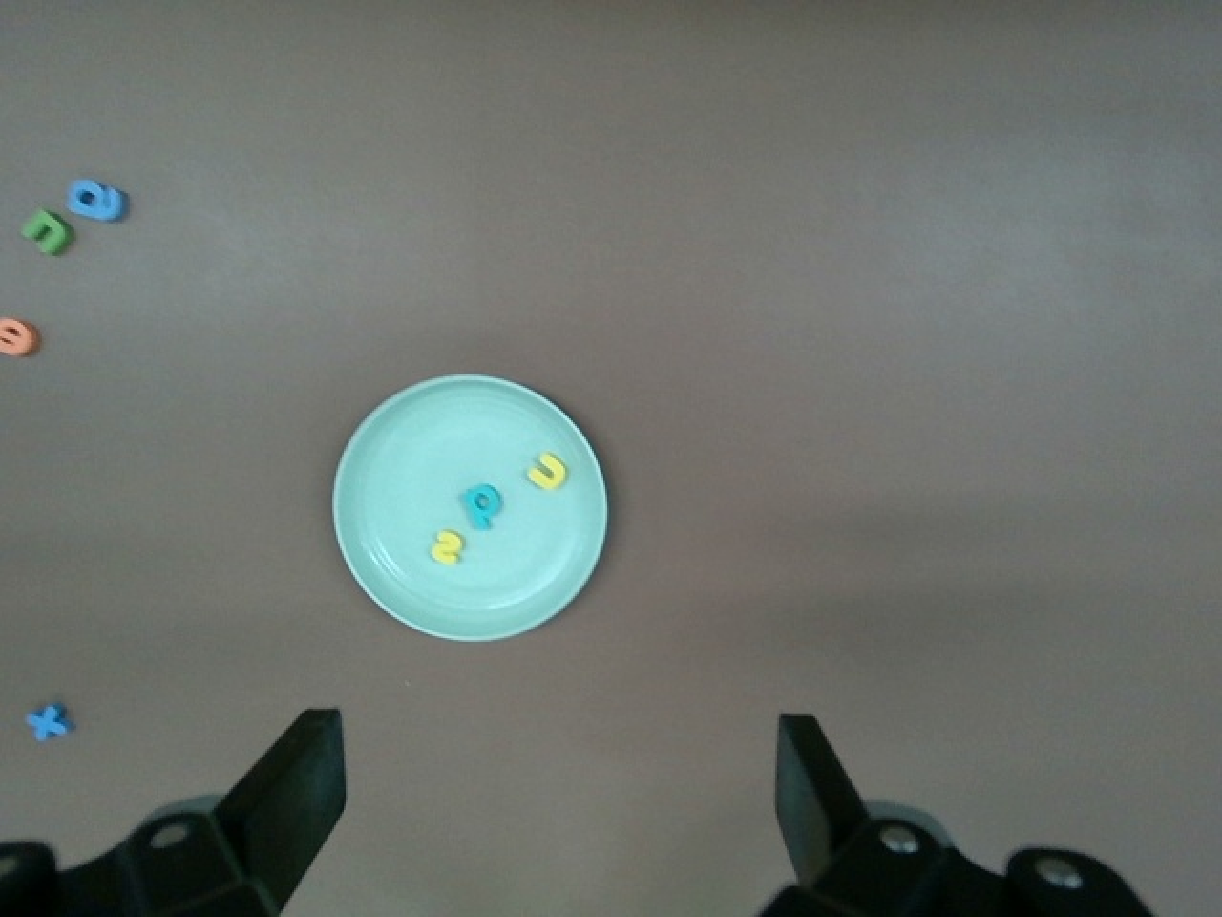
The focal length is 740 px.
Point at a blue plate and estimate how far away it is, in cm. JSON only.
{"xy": [472, 553], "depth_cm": 56.2}
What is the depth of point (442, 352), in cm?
54.6
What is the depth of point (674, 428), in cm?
56.1
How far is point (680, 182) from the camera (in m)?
0.534
